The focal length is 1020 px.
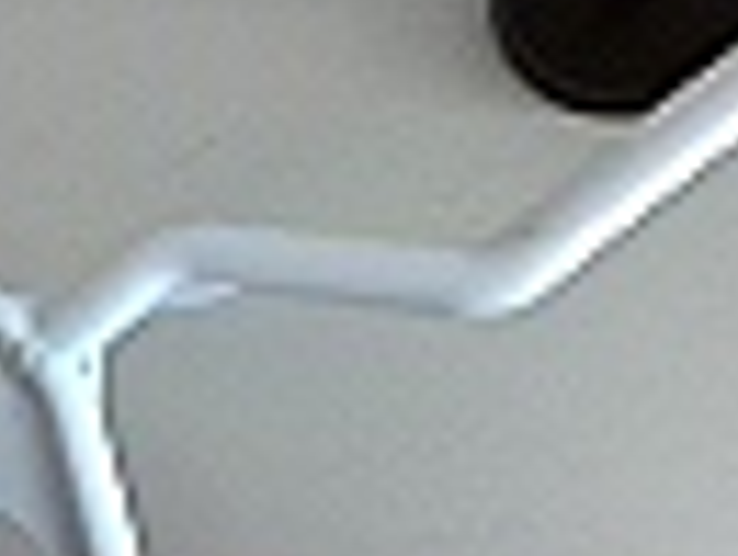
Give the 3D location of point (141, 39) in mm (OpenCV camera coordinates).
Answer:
(-43, -45, 192)

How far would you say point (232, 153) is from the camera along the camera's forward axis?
0.609 ft

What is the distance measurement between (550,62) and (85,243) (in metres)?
0.086

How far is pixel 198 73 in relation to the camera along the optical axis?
7.48 inches

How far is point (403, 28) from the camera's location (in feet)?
0.630

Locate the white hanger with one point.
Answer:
(96, 357)

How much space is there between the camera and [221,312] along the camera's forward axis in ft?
0.582

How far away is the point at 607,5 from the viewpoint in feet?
0.609

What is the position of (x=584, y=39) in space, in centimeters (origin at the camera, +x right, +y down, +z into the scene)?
(3.5, -3.9, 18.5)

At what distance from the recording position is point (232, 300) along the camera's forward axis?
17.7 centimetres

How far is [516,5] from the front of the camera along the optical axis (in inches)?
7.33

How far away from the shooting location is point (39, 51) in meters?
0.192
